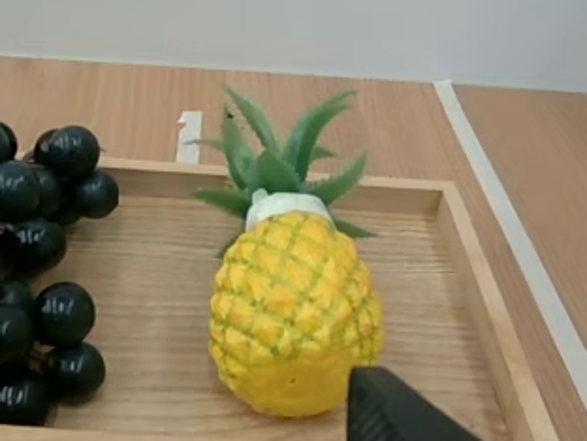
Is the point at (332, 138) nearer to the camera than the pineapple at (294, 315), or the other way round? Closer: the pineapple at (294, 315)
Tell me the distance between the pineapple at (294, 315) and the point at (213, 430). Around 58 mm.
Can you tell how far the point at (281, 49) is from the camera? It's roughly 477 mm from the lens.
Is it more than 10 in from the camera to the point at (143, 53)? yes
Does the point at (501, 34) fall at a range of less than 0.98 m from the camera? yes
